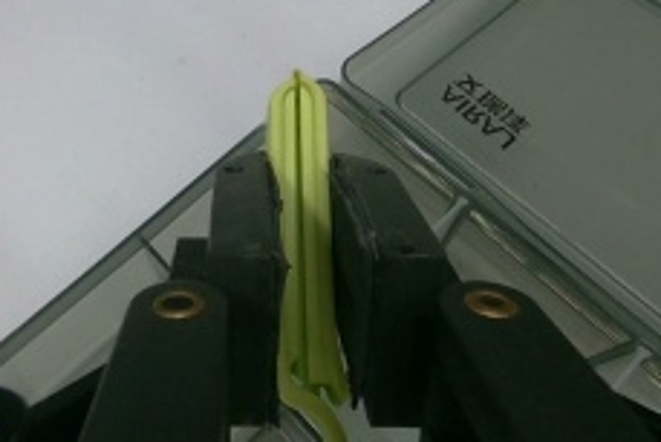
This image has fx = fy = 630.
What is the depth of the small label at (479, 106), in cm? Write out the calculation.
True span ≈ 2.5 cm
Edges: (452, 84), (517, 137)
Apparent span = √((517 − 452)² + (137 − 84)²) = 84 px
Distance = focal length × true span ÷ apparent span = 630 × 2.5 ÷ 84 = 18.8 cm
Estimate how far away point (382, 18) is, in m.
0.223
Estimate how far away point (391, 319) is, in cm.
7.3
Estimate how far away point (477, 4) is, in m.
0.209
